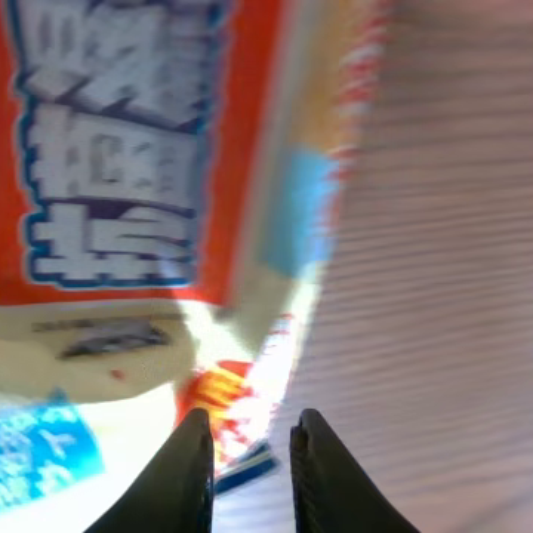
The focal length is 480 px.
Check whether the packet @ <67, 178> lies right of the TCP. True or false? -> False.
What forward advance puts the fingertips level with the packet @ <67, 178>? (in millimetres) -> 40 millimetres.
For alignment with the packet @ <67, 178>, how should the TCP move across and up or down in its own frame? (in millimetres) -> Left: 42 millimetres; up: 41 millimetres.
